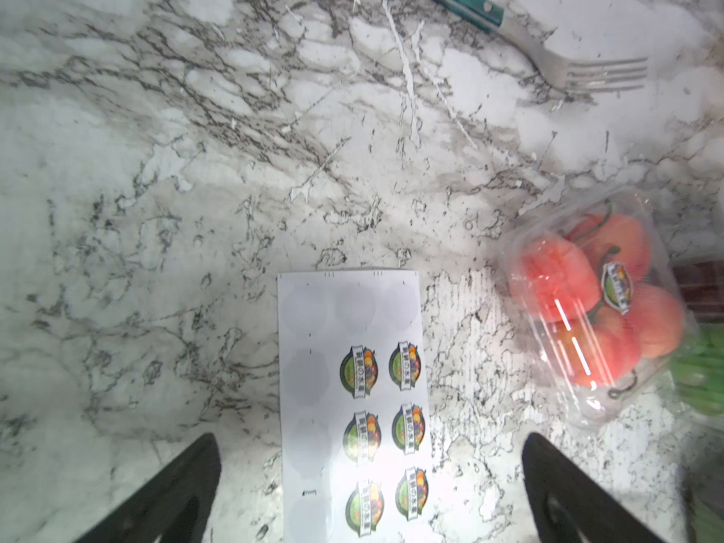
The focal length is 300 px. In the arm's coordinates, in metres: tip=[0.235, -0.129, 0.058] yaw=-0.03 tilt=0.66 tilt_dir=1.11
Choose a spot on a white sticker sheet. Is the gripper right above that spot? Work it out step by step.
White sticker sheet: at (352, 399)
Going straight down, the gripper lands at: (331, 404)
Offset right in the image: about 0.011 m
Offset up in the image: about 0.001 m
Image right, in the arm's axes = (cos(yaw), sin(yaw)) = (cos(-0.03), sin(-0.03)) = (1.000, -0.030)
Image up, in the arm's axes = (-sin(yaw), cos(yaw)) = (0.030, 1.000)
Move = offset right * image right + offset up * image up = 0.011 * (1.000, -0.030) + 0.001 * (0.030, 1.000) = (0.011, 0.001) m
Target = tip + move = (0.235, -0.129) + (0.011, 0.001) = (0.246, -0.128) m
Length of the move = sqrt(0.011^2 + 0.001^2) = 0.011 m
Lined up (within 0.02 m)? 0.011 < 0.02, so yes
